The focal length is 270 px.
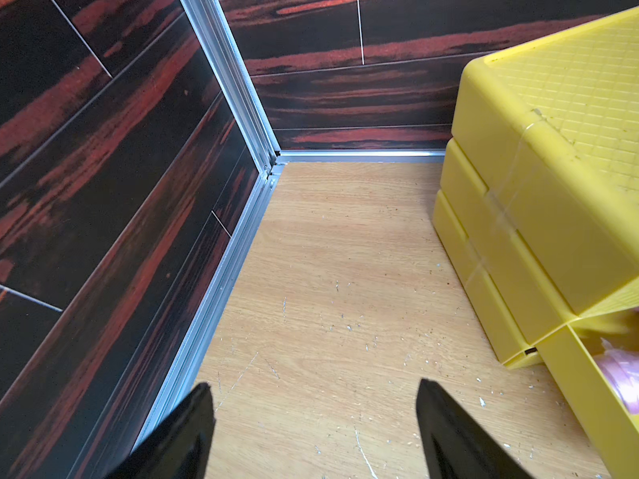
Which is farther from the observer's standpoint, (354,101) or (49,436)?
(354,101)

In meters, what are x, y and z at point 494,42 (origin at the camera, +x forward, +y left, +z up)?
(0.357, -0.224, 0.238)

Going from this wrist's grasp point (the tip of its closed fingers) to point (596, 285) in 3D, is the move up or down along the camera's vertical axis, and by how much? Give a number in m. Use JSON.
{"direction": "up", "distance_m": 0.026}

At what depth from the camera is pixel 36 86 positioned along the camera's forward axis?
0.801ft

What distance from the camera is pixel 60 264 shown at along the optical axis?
274mm

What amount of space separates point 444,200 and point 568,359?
201 millimetres

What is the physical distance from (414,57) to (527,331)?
0.356m

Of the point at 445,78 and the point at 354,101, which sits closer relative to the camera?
the point at 445,78

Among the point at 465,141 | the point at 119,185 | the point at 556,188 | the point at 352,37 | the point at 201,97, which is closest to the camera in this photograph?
the point at 556,188

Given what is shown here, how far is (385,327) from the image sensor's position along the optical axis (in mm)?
359

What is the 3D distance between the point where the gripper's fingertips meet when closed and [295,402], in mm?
277

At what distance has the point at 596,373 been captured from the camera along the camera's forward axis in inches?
7.14

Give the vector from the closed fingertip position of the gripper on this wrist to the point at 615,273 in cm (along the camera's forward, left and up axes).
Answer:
(5.9, -16.6, 3.4)

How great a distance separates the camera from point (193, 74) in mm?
412

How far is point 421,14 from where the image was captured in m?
0.350

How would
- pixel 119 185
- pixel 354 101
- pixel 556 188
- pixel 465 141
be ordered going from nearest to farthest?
1. pixel 556 188
2. pixel 465 141
3. pixel 119 185
4. pixel 354 101

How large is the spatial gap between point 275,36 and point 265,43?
0.023 meters

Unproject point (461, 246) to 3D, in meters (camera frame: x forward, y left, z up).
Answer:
(0.334, -0.172, -0.009)

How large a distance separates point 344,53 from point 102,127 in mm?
339

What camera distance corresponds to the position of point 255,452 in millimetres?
313

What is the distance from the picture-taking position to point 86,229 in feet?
0.962

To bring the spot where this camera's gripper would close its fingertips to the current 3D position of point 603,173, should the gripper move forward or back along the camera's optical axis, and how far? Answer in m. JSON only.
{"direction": "forward", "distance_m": 0.072}

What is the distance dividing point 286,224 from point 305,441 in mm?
308

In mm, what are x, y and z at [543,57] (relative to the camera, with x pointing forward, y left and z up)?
(237, -190, 145)

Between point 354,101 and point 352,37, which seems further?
point 354,101

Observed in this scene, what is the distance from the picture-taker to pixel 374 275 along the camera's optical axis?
0.402 meters

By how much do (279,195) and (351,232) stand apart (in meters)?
0.172
